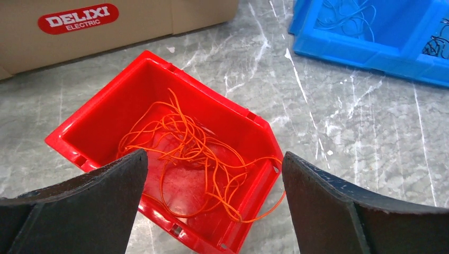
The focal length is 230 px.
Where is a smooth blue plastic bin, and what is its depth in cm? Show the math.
Pixel: (406, 19)
Endpoints: (293, 43), (425, 43)
Size in the image = 425 - 293 = 132 px
Physical size ~ 17.1 cm
Distance from the camera = focal length * physical size / size in the image = 230 * 17.1 / 132 = 29.8 cm
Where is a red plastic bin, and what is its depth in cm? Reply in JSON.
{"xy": [84, 139], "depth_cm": 20.0}
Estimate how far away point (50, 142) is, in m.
0.174
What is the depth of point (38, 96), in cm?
27.0
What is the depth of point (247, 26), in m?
0.370
